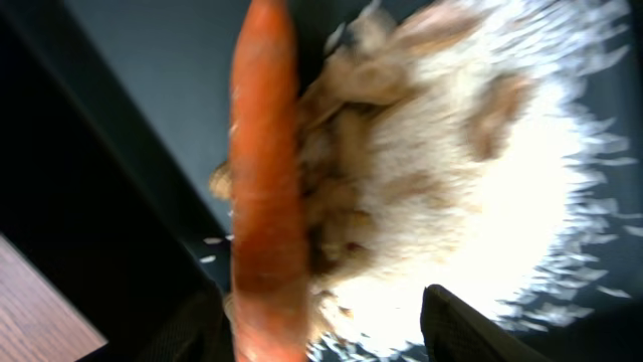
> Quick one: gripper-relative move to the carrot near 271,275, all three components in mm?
left by 14, up by 6 and forward by 3
